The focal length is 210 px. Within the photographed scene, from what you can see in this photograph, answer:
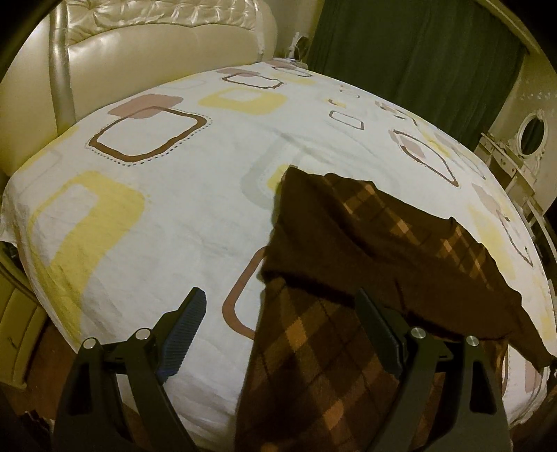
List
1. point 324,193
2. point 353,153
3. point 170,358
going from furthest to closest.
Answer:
point 353,153
point 324,193
point 170,358

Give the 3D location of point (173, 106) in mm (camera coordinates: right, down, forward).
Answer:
(-265, -315, 414)

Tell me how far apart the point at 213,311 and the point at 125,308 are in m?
0.082

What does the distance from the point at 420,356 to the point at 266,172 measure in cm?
28.2

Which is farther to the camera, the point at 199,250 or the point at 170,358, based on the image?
the point at 199,250

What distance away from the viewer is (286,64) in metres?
1.190

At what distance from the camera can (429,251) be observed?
24.8cm

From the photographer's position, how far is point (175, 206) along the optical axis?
8.82 inches

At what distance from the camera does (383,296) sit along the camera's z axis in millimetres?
192

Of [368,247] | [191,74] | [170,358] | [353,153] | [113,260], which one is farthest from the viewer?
[191,74]

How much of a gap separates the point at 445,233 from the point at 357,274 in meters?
0.226

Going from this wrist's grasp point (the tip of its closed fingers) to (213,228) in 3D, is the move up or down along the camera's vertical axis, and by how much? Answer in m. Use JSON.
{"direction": "up", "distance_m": 0.039}

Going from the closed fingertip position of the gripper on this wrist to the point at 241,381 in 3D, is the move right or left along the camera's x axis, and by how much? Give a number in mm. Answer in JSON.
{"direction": "left", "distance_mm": 29}

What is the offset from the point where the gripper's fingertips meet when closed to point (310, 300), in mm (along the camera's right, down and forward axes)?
(26, 24, 47)

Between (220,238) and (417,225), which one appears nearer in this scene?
(220,238)

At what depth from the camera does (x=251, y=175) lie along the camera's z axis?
28.4 centimetres

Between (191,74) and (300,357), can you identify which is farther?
(191,74)

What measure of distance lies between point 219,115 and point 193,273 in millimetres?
378

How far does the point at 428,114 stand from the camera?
6.337 feet

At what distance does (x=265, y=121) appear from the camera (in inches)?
16.25

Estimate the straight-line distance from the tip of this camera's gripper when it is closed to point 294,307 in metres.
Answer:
0.051

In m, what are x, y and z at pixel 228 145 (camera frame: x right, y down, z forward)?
(-0.086, -0.145, 0.326)

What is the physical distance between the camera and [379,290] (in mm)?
195

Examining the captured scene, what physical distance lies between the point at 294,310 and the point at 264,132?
1.088 feet

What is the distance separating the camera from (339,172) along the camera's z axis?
1.082 feet

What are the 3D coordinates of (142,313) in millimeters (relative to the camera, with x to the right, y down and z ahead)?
(-117, 68, 143)

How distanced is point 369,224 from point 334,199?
57mm
